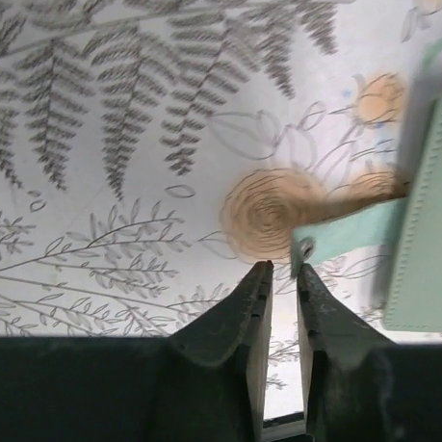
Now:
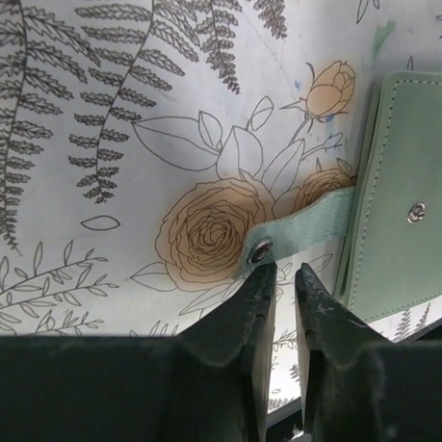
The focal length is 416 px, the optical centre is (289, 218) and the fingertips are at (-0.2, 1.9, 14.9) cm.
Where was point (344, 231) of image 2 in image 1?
[394, 237]
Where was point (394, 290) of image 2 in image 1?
out of view
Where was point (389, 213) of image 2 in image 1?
[439, 226]
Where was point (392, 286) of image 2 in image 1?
out of view
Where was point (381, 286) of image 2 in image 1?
[429, 299]
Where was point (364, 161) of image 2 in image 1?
[415, 169]
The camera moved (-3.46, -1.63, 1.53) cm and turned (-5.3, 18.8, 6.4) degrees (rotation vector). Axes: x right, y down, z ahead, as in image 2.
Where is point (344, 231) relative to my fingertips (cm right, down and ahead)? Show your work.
Same point in image 1: (394, 237)
Lens distortion: small
Corrected for the turn = (394, 237) rotated by (5.3, -18.8, -6.4) degrees = (255, 194)
Parallax in x = 255 - 344 = -89 px
Pixels from centre = 255 - 289 = -34 px
Depth = (focal length * move right - pixels from centre * move ahead) / parallax = (416 * (-3.46) - (-34) * 1.53) / (-89) = (-1439.36 - (-52.02)) / (-89) = -1387.34 / (-89) = 15.6 cm
Right of the camera = (x - centre x) * depth / focal length = (344 - 289) * 15.6 / 416 = 2.1 cm
Down from the camera = (y - centre y) * depth / focal length = (231 - 218) * 15.6 / 416 = 0.5 cm
From the fingertips = (right, down, depth) - fingertips = (2.1, 0.5, 15.6) - (-0.2, 1.9, 14.9) = (2.3, -1.4, 0.7) cm
Is that point where the fingertips would close? maybe
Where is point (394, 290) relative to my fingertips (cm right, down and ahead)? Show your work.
Same point in image 1: out of view, so can't triangulate
Depth by eye ~ 17.7 cm
Right of the camera = (x - centre x) * depth / focal length = (394 - 289) * 17.7 / 416 = 4.5 cm
Down from the camera = (y - centre y) * depth / focal length = (290 - 218) * 17.7 / 416 = 3.1 cm
From the fingertips = (right, down, depth) - fingertips = (4.5, 3.1, 17.7) - (-0.2, 1.9, 14.9) = (4.7, 1.2, 2.8) cm
Is that point where the fingertips would close? no
